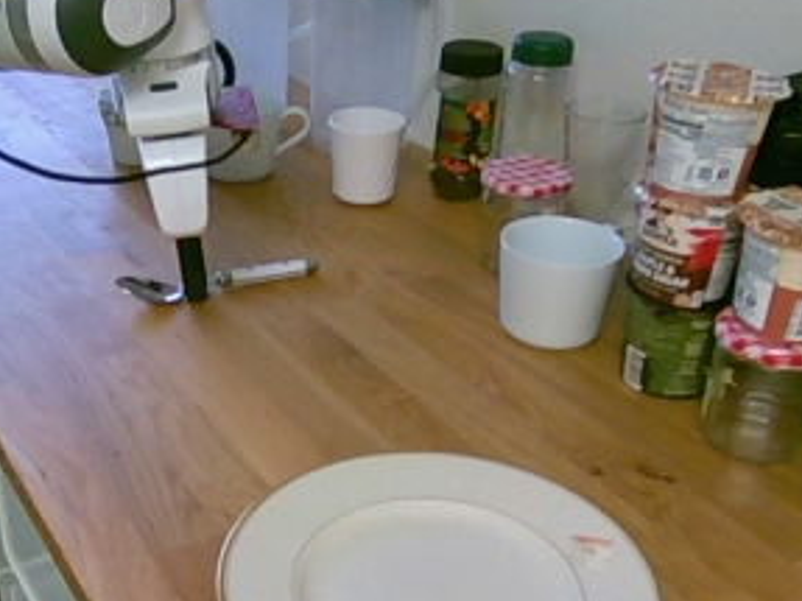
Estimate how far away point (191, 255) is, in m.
0.915
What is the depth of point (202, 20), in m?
0.827
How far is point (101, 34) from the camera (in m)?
0.728
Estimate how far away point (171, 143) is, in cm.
81.0
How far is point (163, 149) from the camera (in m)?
0.808
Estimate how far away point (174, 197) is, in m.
0.818
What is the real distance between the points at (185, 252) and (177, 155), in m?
0.120
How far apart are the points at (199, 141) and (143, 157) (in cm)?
4.4
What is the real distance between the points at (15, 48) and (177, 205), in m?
0.160
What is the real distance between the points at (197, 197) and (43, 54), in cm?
15.2
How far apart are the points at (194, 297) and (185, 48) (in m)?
0.218
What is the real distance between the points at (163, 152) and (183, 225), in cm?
5.7
